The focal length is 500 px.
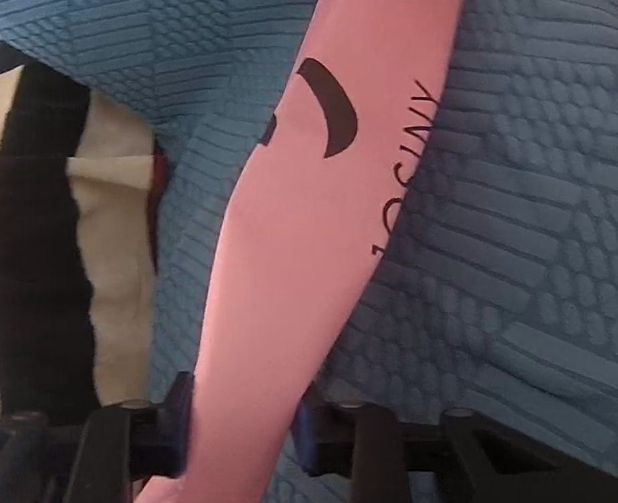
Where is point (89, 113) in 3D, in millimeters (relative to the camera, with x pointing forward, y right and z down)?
(431, -205, -134)

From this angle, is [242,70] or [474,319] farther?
[242,70]

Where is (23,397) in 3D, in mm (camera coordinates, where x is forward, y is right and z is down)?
(296, -197, 102)

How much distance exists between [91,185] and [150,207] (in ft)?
0.187

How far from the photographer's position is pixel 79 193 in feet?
1.314

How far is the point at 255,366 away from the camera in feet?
0.454

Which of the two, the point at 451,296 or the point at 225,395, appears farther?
the point at 451,296

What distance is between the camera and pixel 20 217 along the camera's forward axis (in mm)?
358

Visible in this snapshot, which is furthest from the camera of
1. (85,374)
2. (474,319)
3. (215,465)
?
(85,374)

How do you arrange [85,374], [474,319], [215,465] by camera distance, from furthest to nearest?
[85,374] → [474,319] → [215,465]

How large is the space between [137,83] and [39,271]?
0.191 m

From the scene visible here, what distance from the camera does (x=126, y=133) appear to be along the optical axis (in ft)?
1.467

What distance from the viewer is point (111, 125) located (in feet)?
1.447

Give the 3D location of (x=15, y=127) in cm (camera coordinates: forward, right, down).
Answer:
(39.0, -26.4, -11.7)

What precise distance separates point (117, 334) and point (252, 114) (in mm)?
206

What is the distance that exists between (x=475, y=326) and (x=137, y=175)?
1.053 feet

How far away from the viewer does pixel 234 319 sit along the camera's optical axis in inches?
5.68

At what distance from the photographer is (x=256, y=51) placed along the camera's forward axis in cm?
40.1

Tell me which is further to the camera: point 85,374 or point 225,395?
point 85,374

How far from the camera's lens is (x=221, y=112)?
1.350 ft

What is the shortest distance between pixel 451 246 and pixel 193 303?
192 mm

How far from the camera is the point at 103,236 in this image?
404 mm

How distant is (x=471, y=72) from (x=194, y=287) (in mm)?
237
